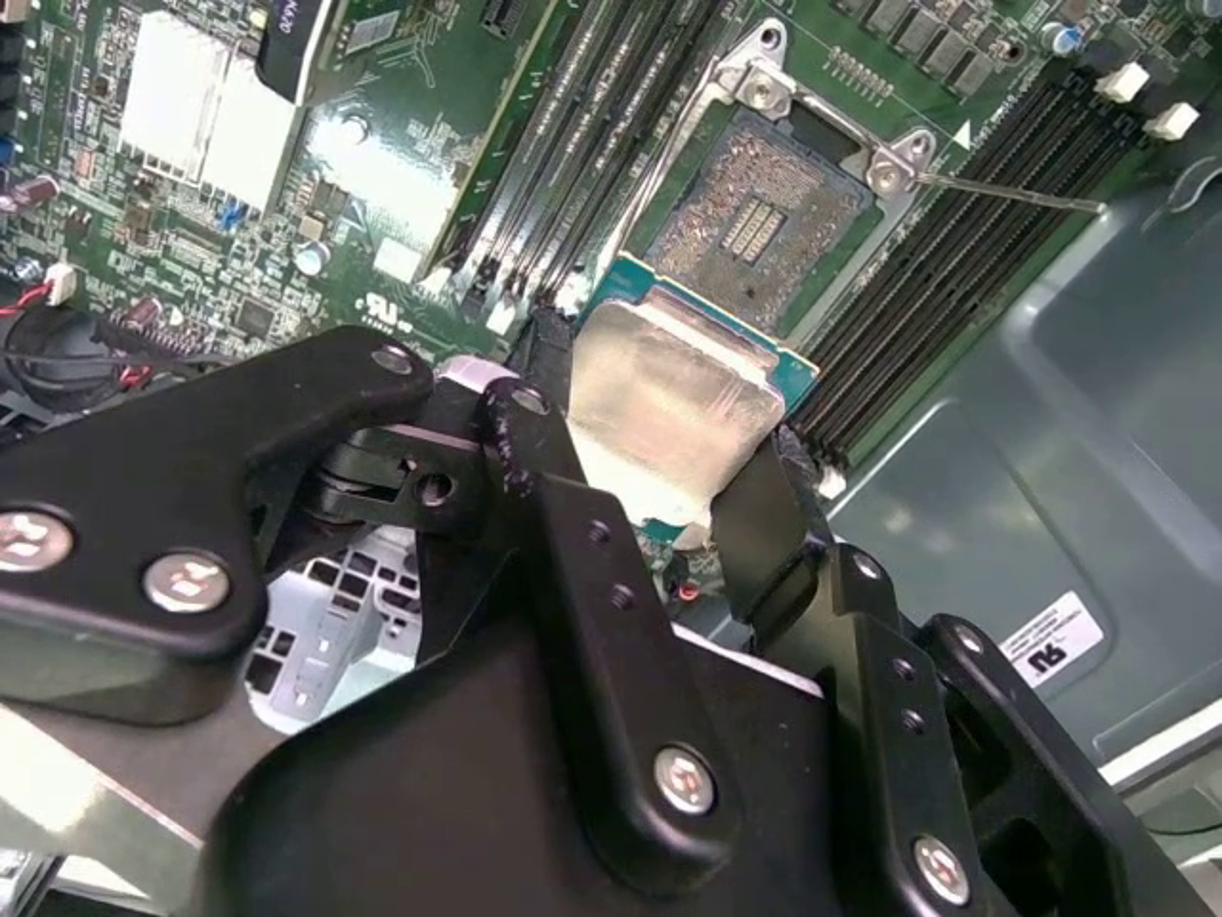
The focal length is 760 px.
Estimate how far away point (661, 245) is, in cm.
24.3
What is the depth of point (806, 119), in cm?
22.0
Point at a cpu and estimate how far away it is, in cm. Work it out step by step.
Location: (673, 392)
Endpoints: (573, 350), (750, 456)
Apparent size = sqrt((750 - 573)^2 + (456 - 350)^2) = 206 px
True size: about 4.1 cm
Depth = focal length * true size / apparent size = 760 * 4.1 / 206 = 15.1 cm
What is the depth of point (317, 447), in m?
0.09
